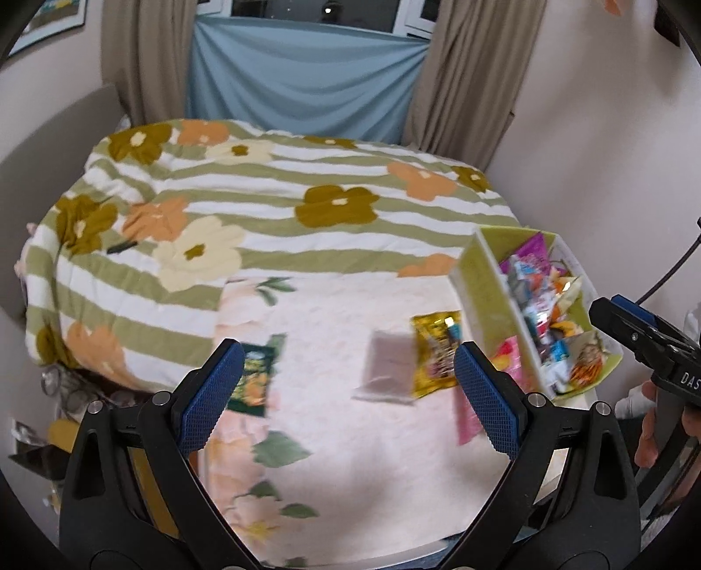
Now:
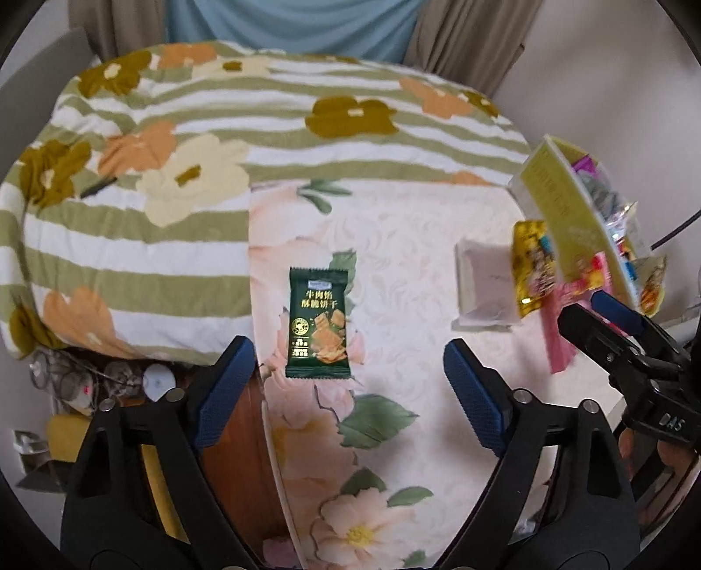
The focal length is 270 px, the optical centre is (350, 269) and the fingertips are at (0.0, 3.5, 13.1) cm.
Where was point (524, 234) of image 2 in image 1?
[427, 325]
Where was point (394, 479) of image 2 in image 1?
[289, 494]
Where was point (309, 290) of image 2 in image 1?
[248, 358]
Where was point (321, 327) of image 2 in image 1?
[251, 382]
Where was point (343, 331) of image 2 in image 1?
[264, 387]
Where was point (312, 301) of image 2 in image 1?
[249, 365]
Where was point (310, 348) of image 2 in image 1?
[242, 394]
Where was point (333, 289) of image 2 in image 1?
[265, 359]
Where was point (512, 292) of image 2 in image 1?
[410, 374]
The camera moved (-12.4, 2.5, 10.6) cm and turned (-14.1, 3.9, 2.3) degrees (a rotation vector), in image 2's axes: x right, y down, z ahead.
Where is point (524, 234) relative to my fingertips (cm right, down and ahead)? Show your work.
Match in image 1: (427, 325)
Lens distortion: too large to triangulate
Estimated depth ≈ 26.3 cm
Right of the camera ≈ 20.0 cm
Down from the camera ≈ -4.0 cm
From the fingertips = (right, down, depth) - fingertips = (20.0, -4.0, 26.3) - (0.0, 3.5, 13.1) = (20.0, -7.5, 13.2) cm
Between the fingers? no
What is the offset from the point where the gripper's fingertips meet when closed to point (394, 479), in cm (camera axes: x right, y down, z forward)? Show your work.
Match in image 1: (289, 494)
Lens distortion: too large to triangulate
Estimated depth ≈ 18.5 cm
Right of the camera ≈ 4.0 cm
Down from the camera ≈ 18.8 cm
From the fingertips = (right, down, depth) - fingertips = (4.0, 18.8, 18.5) - (0.0, 3.5, 13.1) = (4.0, 15.3, 5.4) cm
Between the fingers? no
